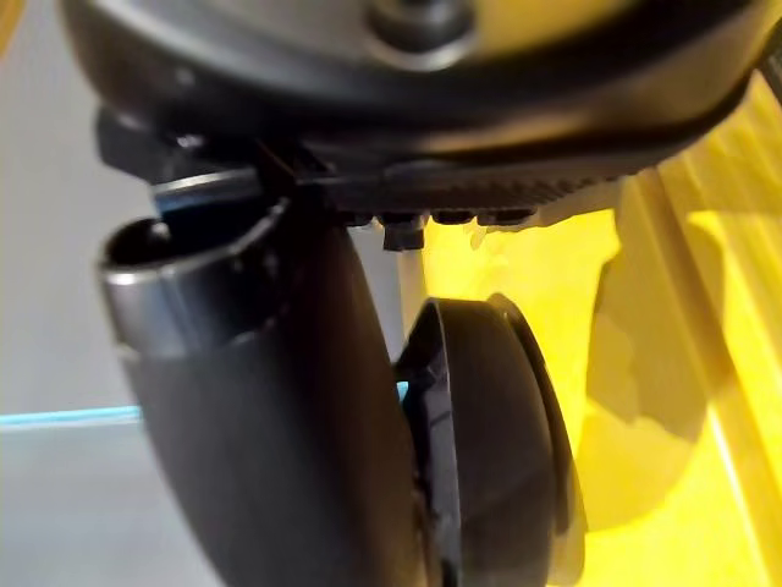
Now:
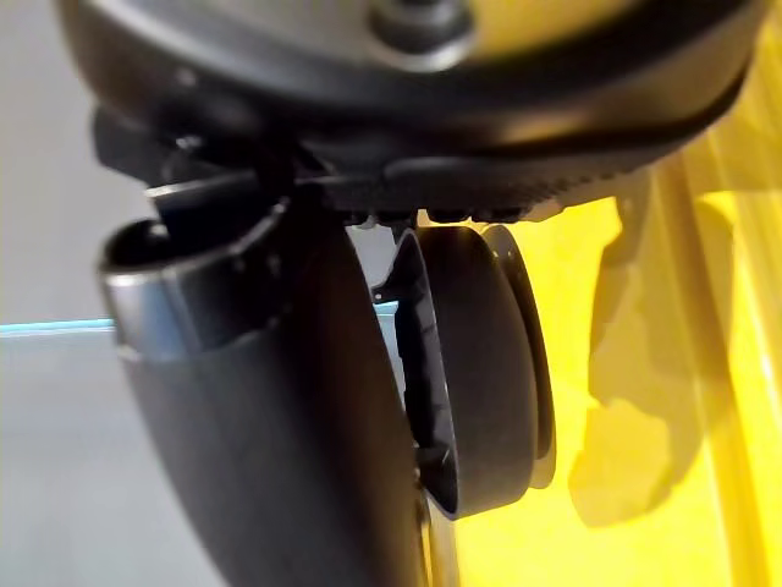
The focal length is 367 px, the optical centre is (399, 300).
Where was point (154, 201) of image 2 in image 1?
on the gripper
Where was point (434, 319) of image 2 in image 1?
[454, 495]
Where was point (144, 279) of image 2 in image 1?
on the gripper
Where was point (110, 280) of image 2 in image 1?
on the gripper
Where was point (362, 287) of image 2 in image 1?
on the gripper
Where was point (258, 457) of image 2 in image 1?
on the gripper
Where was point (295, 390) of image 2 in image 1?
on the gripper
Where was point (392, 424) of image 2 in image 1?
on the gripper
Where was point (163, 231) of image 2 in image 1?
on the gripper
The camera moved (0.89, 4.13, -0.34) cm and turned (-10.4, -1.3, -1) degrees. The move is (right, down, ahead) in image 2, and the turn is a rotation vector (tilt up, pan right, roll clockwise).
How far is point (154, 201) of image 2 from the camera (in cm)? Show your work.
Same point in image 1: it moves with the camera, so can't triangulate
Depth ~ 5.5 cm
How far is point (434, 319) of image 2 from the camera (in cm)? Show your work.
Same point in image 1: (454, 495)
Lens distortion: small
With the camera's turn undone = (454, 495) rotated by (10.4, 1.3, 1) degrees = (456, 418)
Parallax in y = 418 - 319 = 99 px
Pixels from centre = 418 - 300 = 118 px
Depth = (focal length * move down - pixels from centre * move ahead) / parallax = (367 * 4.13 - 118 * (-0.34)) / 99 = (1515.71 - (-40.12)) / 99 = 1555.83 / 99 = 15.7 cm
